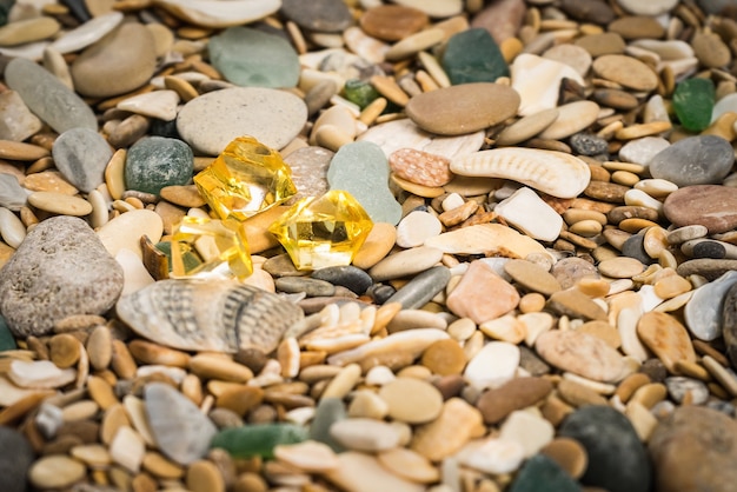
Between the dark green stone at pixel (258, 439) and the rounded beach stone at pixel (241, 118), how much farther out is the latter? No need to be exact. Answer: Roughly 74mm.
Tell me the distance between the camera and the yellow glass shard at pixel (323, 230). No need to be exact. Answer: 270mm or so.
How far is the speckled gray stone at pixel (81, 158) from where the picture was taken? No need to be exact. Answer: Close to 288mm.
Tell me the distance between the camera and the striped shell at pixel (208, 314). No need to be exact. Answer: 246mm.
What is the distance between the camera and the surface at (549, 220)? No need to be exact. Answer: It's 282mm away.
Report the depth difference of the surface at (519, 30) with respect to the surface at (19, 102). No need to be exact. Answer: It's 47mm farther away.
